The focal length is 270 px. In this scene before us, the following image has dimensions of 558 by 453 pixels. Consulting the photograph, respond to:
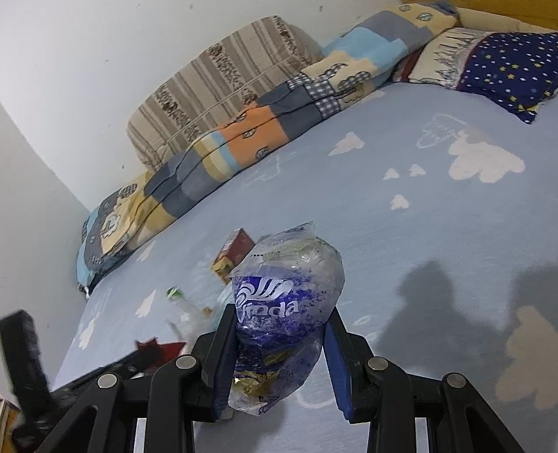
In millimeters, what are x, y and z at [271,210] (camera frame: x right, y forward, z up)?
(-14, 528, 31)

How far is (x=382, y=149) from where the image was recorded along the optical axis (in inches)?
18.27

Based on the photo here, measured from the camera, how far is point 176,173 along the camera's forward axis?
2.692 feet

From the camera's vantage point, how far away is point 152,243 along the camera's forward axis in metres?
0.842

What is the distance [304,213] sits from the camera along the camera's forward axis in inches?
17.98

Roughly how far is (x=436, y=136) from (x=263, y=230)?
14.36 inches

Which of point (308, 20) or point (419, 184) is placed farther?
point (308, 20)

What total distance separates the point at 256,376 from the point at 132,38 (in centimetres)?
126.3

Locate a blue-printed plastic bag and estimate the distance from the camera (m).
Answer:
(288, 302), 0.102 m

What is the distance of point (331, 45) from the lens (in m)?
0.843

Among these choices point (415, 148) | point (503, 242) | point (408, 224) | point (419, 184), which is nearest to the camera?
point (503, 242)

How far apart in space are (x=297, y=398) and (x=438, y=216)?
262 millimetres

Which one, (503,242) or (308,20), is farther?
(308,20)

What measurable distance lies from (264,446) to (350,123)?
26.79 inches

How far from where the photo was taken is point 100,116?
0.951m

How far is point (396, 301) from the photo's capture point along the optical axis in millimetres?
246

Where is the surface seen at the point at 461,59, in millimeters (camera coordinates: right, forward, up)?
(440, 443, 414)

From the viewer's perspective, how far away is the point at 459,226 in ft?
0.845
